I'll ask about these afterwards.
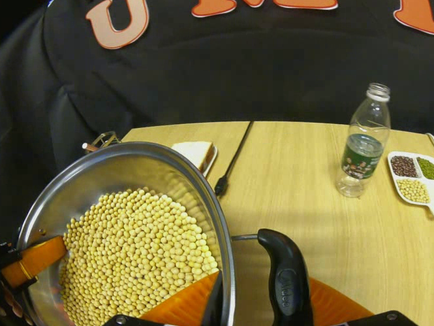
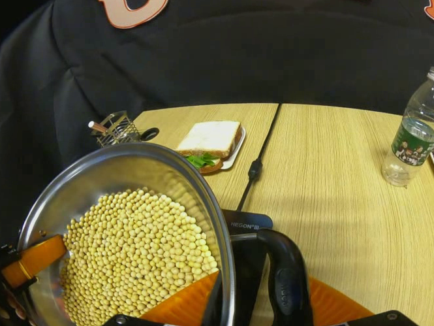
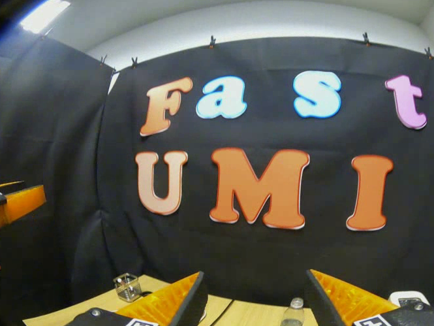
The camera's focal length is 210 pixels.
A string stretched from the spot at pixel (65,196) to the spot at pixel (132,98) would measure 0.598 meters.
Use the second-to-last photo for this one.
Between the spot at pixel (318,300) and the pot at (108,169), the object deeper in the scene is the pot at (108,169).
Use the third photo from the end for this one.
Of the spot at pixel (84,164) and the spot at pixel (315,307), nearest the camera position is the spot at pixel (315,307).
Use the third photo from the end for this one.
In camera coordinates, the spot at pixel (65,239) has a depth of 0.210 meters.
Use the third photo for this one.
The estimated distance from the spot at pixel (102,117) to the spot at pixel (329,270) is 1.115 meters.
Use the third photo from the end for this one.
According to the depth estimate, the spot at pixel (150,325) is 0.062 meters from the camera.
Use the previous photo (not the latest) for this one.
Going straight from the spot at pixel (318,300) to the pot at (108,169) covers 0.239 meters.
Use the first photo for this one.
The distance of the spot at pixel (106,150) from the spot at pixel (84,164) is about 0.038 meters.
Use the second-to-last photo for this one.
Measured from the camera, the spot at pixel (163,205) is 0.214 meters away.
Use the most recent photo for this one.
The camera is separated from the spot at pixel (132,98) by 0.866 meters.
